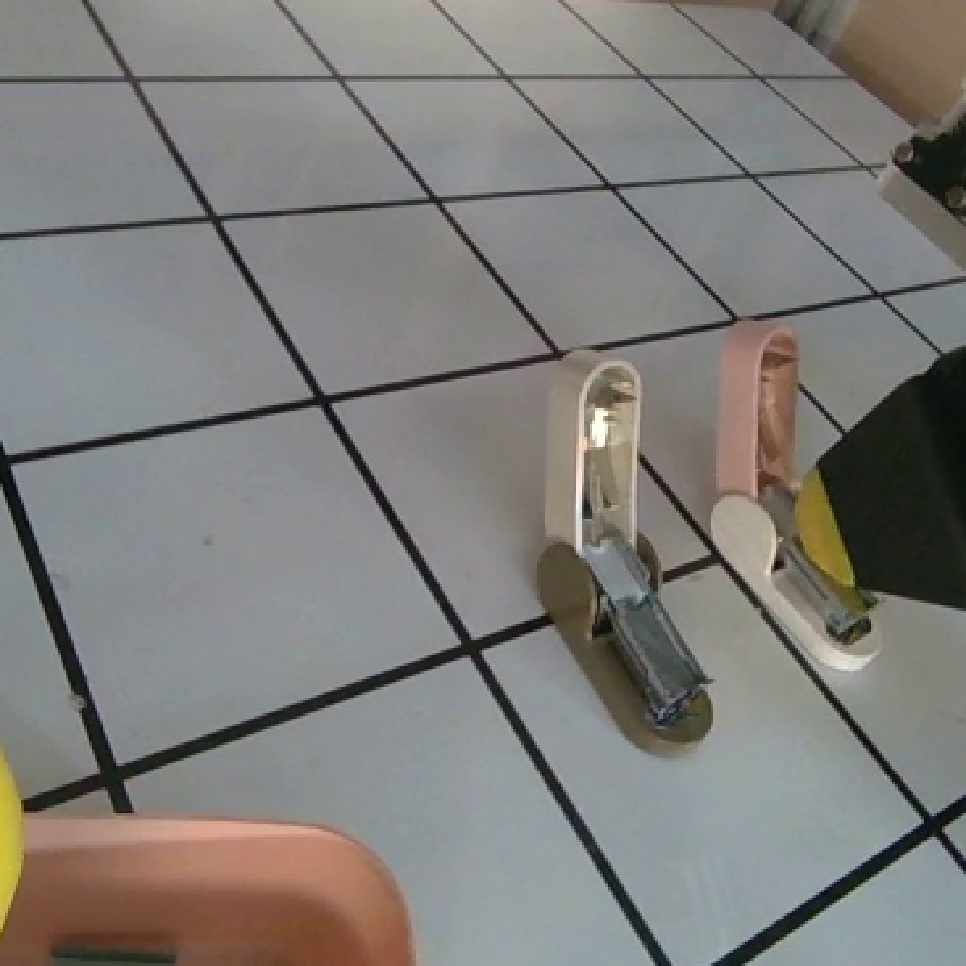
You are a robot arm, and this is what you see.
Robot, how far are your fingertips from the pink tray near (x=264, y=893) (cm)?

roughly 13.5 cm

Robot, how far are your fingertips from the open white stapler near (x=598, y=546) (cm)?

roughly 20.5 cm

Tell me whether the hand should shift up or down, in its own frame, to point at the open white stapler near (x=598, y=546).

down

